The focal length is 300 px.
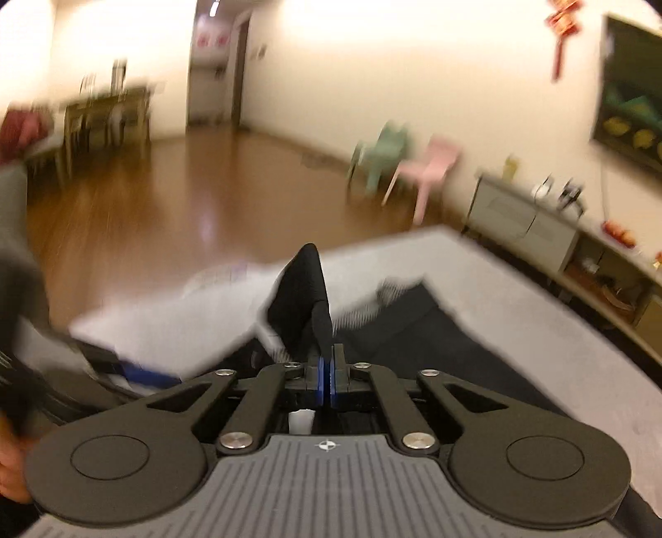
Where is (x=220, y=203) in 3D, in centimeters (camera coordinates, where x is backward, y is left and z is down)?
(-184.9, 67.1, -45.7)

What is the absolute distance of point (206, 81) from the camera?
3.583 meters

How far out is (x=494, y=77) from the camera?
144.6 cm

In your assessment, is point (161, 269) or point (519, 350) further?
point (161, 269)

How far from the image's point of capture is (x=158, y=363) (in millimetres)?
278

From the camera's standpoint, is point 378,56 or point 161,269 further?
point 378,56

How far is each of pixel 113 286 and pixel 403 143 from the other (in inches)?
84.07

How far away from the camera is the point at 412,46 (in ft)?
5.998

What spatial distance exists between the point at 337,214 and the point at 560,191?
1.368 meters

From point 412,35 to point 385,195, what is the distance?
1.353 meters

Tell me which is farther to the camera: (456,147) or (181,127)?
(181,127)

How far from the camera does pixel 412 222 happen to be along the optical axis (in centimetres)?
187.7

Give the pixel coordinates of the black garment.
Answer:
[302, 298]

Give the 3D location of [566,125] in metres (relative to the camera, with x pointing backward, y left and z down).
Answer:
(-1.185, -1.357, -0.846)

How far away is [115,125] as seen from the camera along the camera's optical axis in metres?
2.676

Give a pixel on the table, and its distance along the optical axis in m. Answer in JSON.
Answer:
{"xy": [558, 314], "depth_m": 0.433}

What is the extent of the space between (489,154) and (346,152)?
1.447 metres

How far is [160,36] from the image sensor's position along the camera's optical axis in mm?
2450

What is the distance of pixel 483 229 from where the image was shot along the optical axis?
155.2cm
